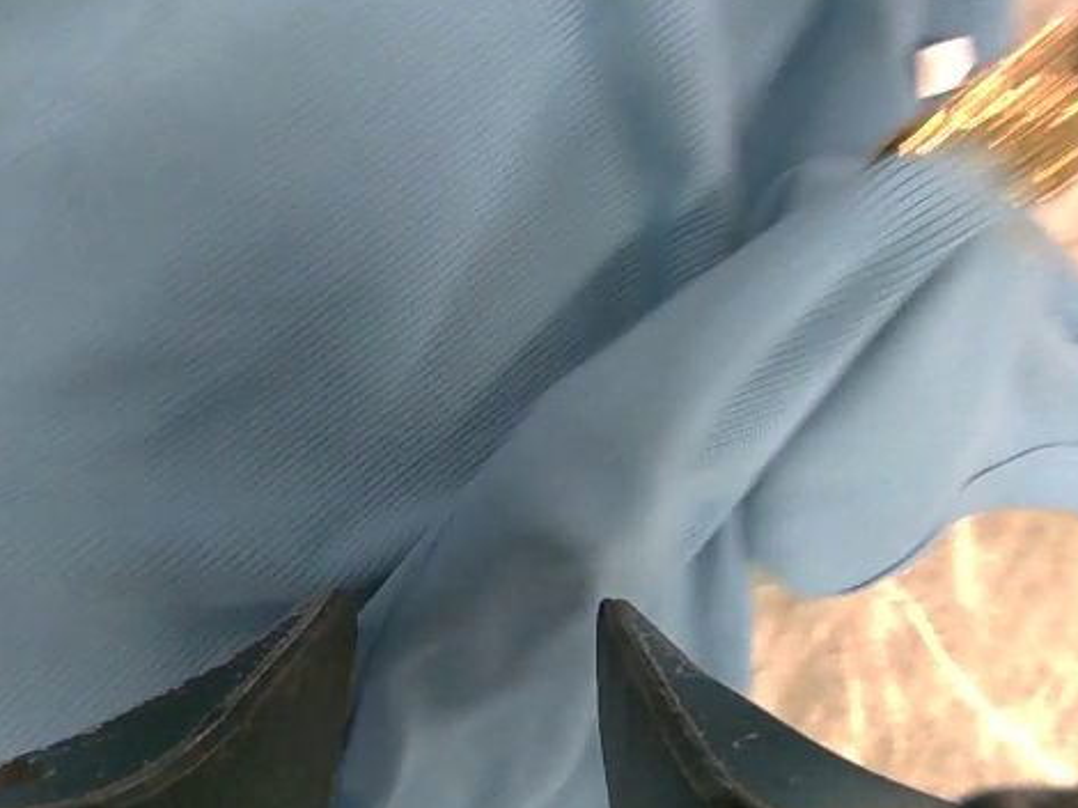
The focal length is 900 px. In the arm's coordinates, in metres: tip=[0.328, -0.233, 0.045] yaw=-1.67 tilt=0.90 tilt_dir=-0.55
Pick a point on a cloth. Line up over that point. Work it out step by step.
Cloth: pixel (482, 290)
Going straight down, the gripper lands at: (440, 601)
Gap right in the image ≈ 0.013 m
Gap up in the image ≈ 0.057 m
Image right, in the arm's axes = (cos(yaw), sin(yaw)) = (cos(-1.67), sin(-1.67)) = (-0.099, -0.995)
Image up, in the arm's axes = (-sin(yaw), cos(yaw)) = (0.995, -0.099)
Move = gap right × image right + gap up × image up = 0.013 × (-0.099, -0.995) + 0.057 × (0.995, -0.099) = (0.055, -0.019) m
Goal = tip + move = (0.328, -0.233) + (0.055, -0.019) = (0.383, -0.252) m
Length of the move = √(0.055² + (-0.019)²) = 0.058 m
Lined up before moving (within 0.02 m)? 0.058 ≥ 0.02, so no
